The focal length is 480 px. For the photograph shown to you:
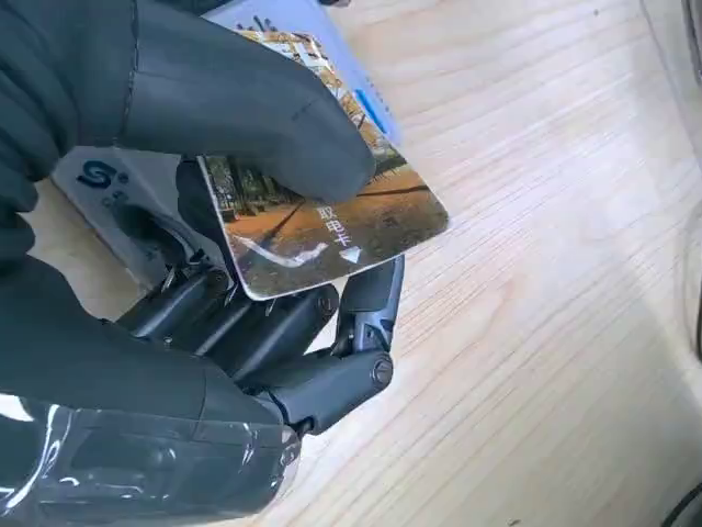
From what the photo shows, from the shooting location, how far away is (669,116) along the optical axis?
0.375 m

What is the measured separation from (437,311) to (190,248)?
136 mm

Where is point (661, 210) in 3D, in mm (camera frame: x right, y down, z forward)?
(238, -41, 357)

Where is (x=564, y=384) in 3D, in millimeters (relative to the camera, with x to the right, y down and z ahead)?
(129, 73, 284)

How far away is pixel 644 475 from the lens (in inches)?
12.38

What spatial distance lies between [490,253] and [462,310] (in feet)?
0.128

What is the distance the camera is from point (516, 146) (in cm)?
28.4

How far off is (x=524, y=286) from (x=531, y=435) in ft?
0.279

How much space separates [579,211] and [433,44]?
0.144 meters

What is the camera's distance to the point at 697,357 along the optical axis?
36.1cm

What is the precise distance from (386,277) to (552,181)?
0.674 feet

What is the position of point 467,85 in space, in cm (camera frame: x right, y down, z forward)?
(6.6, -10.2, 26.9)

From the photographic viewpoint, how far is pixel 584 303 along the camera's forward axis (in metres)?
0.301

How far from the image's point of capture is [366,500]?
8.40 inches

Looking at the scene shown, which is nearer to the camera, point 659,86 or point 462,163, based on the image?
point 462,163

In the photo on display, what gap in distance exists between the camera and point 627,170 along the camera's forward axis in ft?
1.113

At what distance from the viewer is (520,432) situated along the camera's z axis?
0.863ft

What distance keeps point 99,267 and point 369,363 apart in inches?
4.38

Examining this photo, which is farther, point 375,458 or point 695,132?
point 695,132

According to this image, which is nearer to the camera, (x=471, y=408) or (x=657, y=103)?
(x=471, y=408)

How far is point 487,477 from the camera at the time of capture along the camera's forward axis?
9.78 inches
